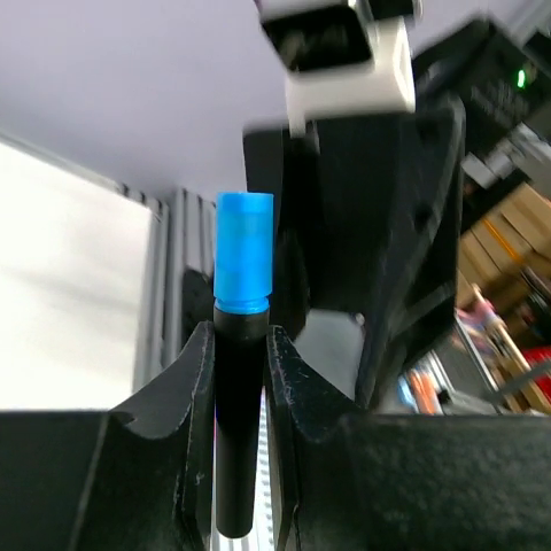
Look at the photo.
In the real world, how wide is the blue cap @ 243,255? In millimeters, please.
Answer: ~17 mm
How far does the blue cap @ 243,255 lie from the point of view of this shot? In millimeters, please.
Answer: ~128 mm
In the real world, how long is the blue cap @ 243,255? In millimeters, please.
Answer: ~35 mm
